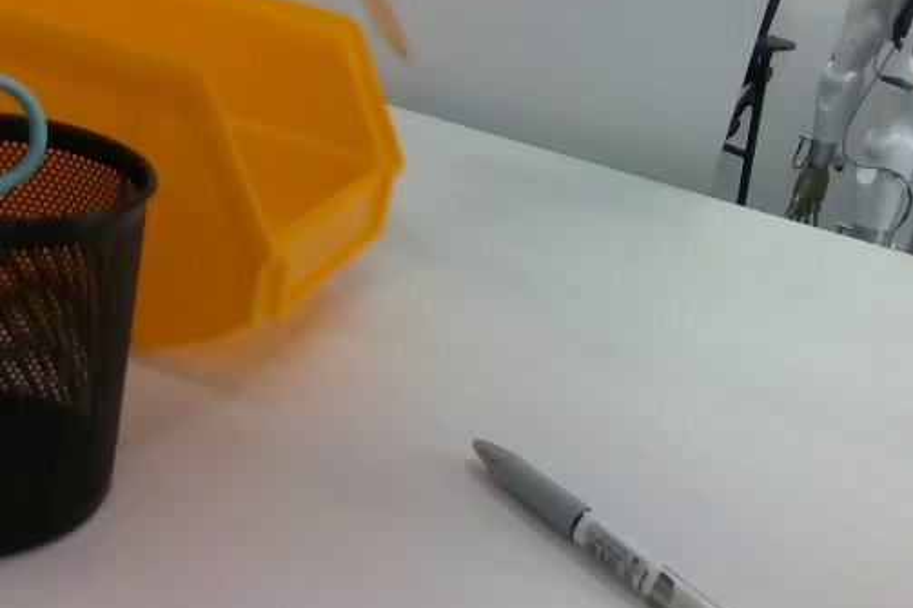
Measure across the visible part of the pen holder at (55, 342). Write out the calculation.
Actual span ~ 12.0 cm
Edges: (78, 127), (78, 527)
Span in the image = 527 - 127 = 400 px
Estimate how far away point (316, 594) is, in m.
0.33
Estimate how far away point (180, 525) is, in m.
0.34
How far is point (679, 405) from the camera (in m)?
0.50
